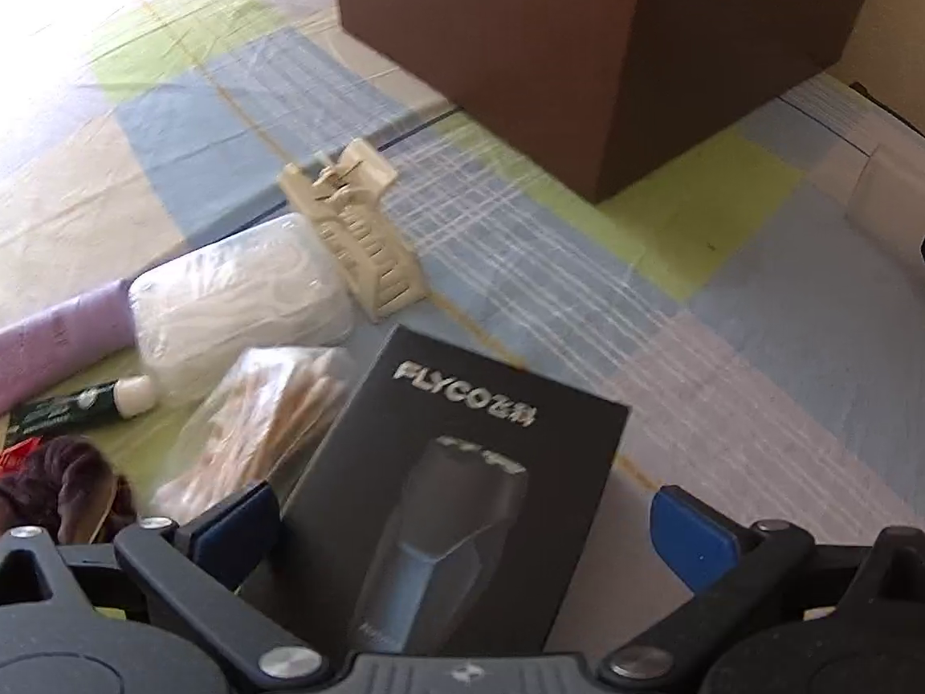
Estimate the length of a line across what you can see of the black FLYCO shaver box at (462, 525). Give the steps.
Physical size ≈ 7.6 cm
Edge pixels: (309, 467), (573, 568)
Apparent size = √((573 - 309)² + (568 - 467)²) = 283 px
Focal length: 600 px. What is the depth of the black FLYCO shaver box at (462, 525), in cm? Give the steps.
Depth = focal length · physical size / apparent size = 600 · 7.6 / 283 = 16.1 cm
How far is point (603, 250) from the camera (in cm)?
27.1
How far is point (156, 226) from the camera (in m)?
0.276
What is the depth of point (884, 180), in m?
0.256
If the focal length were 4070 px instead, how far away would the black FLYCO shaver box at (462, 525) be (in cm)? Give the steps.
Depth = focal length · physical size / apparent size = 4070 · 7.6 / 283 = 109.3 cm
